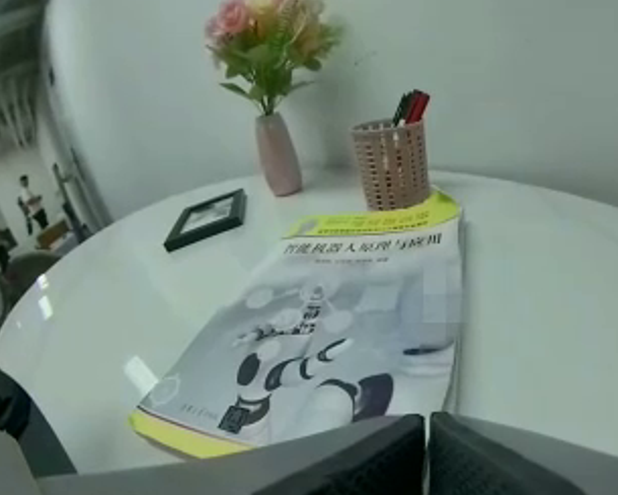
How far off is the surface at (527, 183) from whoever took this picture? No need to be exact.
35 cm
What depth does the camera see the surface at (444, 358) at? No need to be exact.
14 cm
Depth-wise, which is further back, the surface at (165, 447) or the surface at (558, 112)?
The surface at (558, 112)
